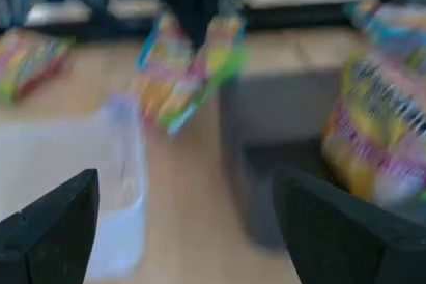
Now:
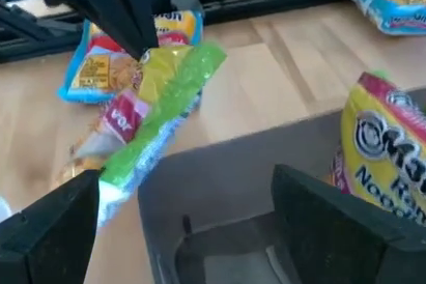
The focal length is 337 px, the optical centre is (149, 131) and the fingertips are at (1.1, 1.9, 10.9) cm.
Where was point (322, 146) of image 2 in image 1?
[328, 96]
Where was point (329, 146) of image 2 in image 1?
[332, 97]
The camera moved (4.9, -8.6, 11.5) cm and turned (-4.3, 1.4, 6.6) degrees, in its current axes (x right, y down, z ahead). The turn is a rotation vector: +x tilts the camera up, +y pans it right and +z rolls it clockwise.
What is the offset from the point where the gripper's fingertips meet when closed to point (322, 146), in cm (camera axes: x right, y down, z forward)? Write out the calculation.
In image 1: (328, 96)
Lens distortion: small
With the camera's turn undone = (328, 96) rotated by (4.3, -1.4, -6.6) degrees = (313, 51)
Parallax in y = 51 - 146 = -95 px
Pixels from centre = 51 - 131 = -80 px
Depth = (focal length * move down - pixels from centre * move ahead) / parallax = (337 * (-8.6) - (-80) * 11.5) / (-95) = (-2898.2 - (-920)) / (-95) = -1978.2 / (-95) = 20.8 cm
Right of the camera = (x - centre x) * depth / focal length = (322 - 149) * 20.8 / 337 = 10.7 cm
Down from the camera = (y - centre y) * depth / focal length = (146 - 131) * 20.8 / 337 = 0.9 cm
From the fingertips = (right, down, depth) - fingertips = (10.7, 0.9, 20.8) - (1.1, 1.9, 10.9) = (9.6, -1.0, 9.9) cm
If I closed now, would that point be between the fingertips? no
